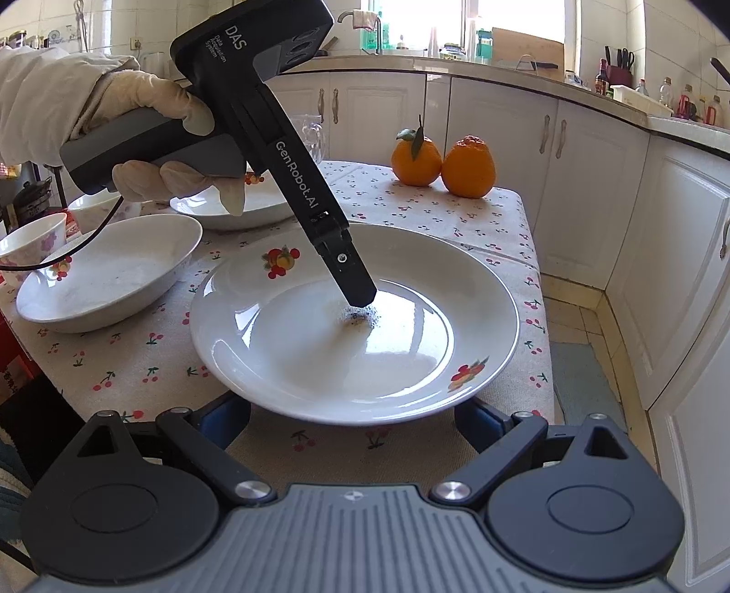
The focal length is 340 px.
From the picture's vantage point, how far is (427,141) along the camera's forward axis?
450 millimetres

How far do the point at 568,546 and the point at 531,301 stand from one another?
0.794 feet

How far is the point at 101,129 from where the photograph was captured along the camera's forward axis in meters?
0.148

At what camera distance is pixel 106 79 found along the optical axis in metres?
0.137

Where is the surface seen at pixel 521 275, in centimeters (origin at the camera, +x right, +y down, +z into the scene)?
(15.1, -3.4, 27.9)

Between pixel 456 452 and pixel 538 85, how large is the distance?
1.179 meters

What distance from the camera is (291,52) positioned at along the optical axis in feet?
0.527

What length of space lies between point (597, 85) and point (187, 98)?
169.5 centimetres

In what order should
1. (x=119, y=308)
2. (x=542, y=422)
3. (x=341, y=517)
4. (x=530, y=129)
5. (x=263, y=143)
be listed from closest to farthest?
(x=341, y=517) < (x=542, y=422) < (x=263, y=143) < (x=119, y=308) < (x=530, y=129)

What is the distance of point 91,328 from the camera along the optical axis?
0.179 metres

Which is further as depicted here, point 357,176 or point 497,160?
point 497,160

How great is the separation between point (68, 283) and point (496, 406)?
363 mm

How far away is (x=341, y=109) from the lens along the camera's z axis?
114.3cm

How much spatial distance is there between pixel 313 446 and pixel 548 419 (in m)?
0.123

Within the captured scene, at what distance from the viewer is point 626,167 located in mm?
828

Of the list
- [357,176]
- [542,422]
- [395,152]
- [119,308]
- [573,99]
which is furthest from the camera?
[573,99]

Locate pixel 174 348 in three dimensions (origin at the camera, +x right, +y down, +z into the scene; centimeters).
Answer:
(-11.2, 2.2, 19.2)

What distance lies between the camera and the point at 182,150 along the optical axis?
171 millimetres

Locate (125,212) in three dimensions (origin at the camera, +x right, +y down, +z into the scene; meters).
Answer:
(-0.270, -0.119, 0.325)

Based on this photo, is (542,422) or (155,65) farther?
(155,65)

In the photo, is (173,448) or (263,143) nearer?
(173,448)

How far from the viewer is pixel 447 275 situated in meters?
0.200

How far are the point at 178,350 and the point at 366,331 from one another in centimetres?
11.7
